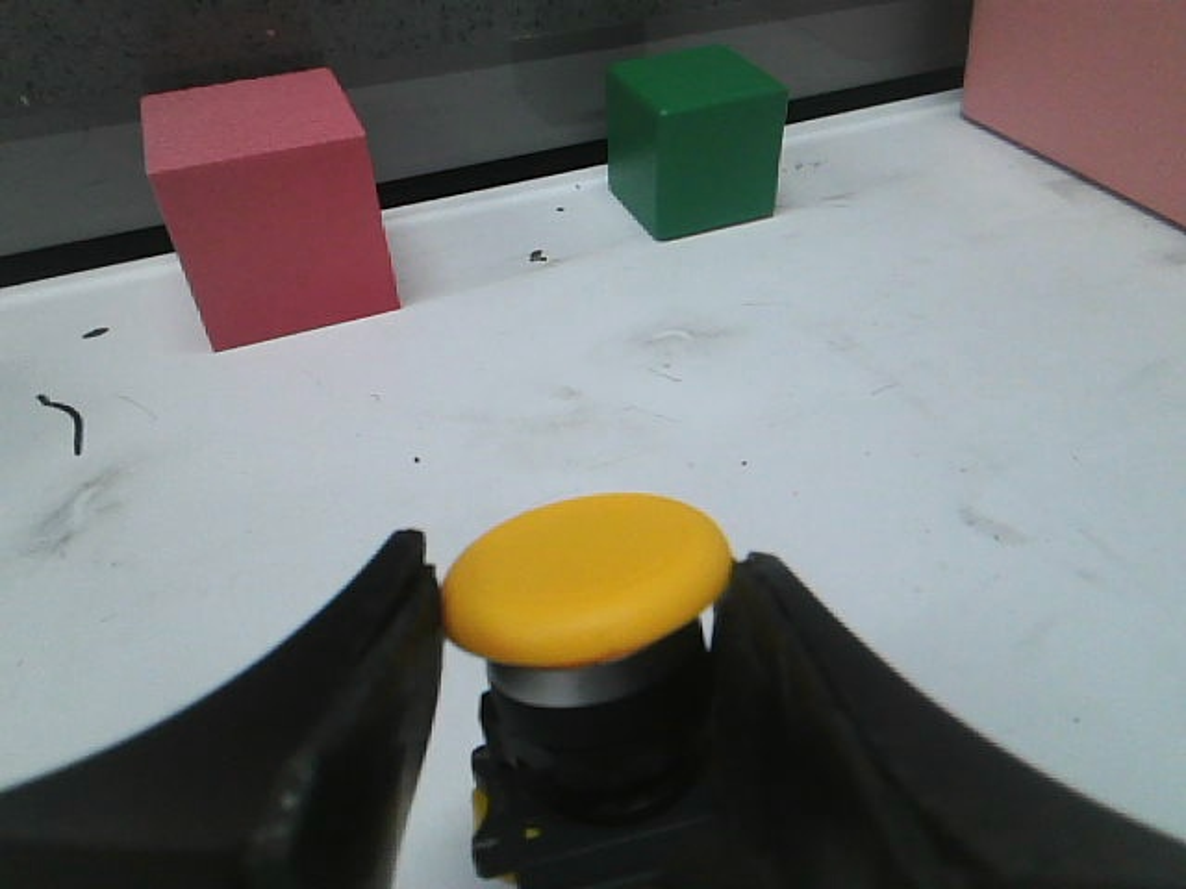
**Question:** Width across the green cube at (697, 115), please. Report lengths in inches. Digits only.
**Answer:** 2.5

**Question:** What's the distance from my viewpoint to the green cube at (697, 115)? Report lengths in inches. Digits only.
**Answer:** 12.0

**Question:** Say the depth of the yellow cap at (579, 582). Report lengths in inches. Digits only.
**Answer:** 4.2

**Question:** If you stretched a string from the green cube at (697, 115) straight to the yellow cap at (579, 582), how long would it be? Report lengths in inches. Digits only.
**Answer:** 9.1

